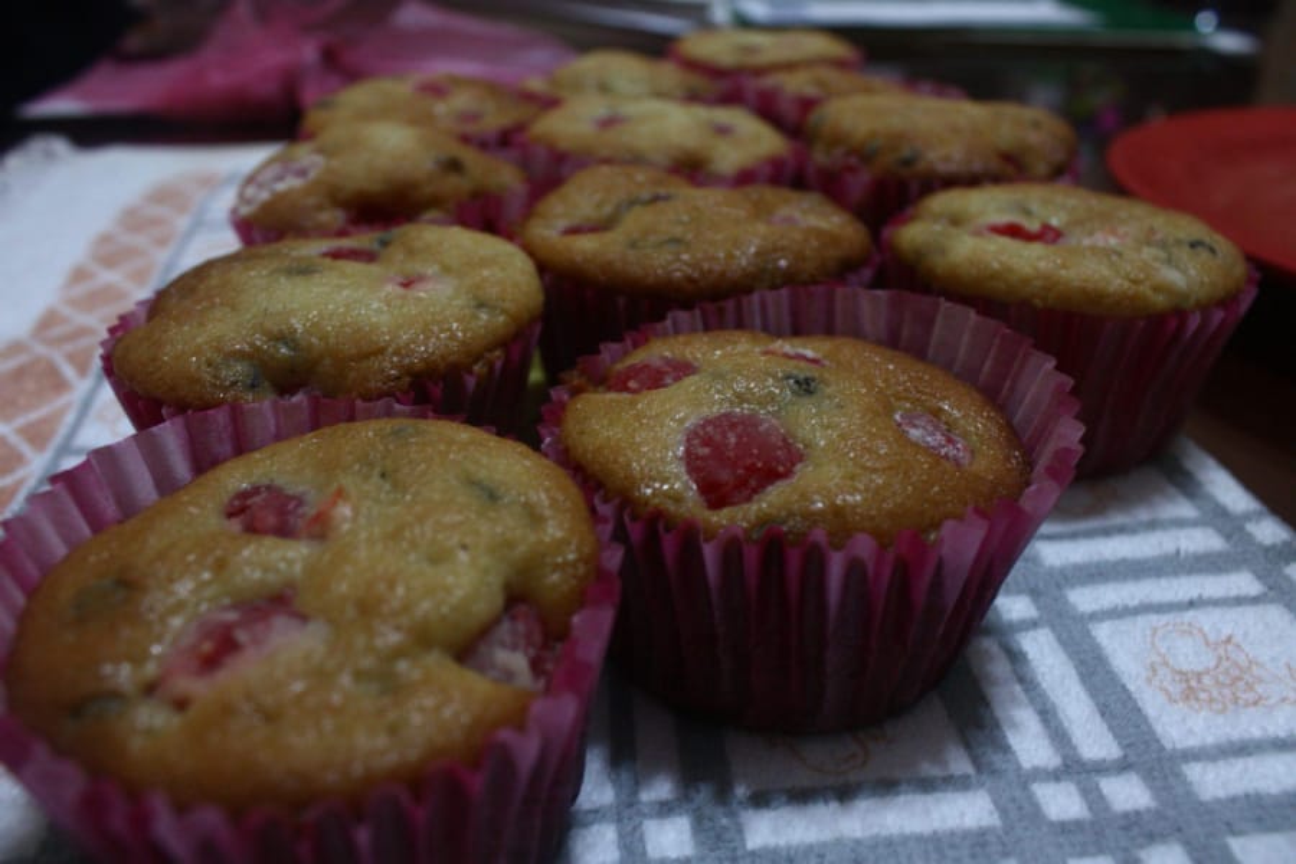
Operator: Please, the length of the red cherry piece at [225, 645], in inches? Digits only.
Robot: 0.7
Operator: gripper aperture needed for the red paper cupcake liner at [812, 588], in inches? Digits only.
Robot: 2.6
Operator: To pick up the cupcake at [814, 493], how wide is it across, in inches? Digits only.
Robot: 2.4
